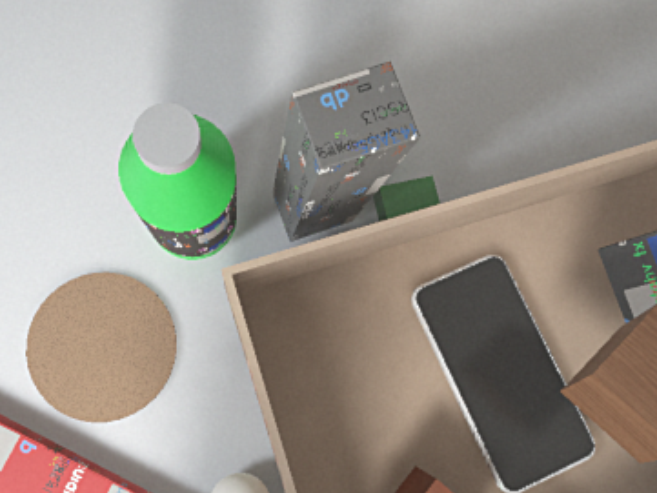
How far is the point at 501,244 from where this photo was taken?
51.1cm

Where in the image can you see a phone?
(503, 373)

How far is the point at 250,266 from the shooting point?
14.52 inches

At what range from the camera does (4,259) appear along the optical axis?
46.8 cm

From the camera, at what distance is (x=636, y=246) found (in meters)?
0.443

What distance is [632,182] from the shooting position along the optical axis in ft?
1.743

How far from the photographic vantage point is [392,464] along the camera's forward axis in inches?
18.78

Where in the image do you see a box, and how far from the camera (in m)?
(341, 148), 0.309 m

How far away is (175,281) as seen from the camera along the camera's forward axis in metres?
0.481

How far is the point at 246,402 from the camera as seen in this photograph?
47.4 cm

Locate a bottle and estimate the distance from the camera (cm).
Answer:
[181, 181], 33.2 cm
